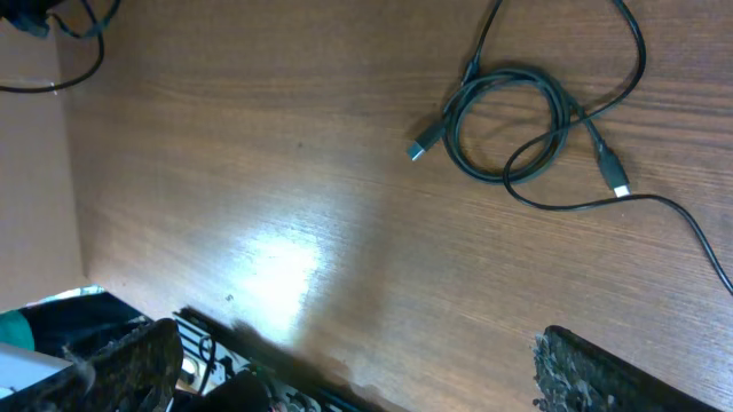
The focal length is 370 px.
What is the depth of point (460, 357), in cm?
34.5
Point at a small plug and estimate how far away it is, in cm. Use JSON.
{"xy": [433, 133], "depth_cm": 30.8}
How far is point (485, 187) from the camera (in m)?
0.307
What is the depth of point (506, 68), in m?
0.281
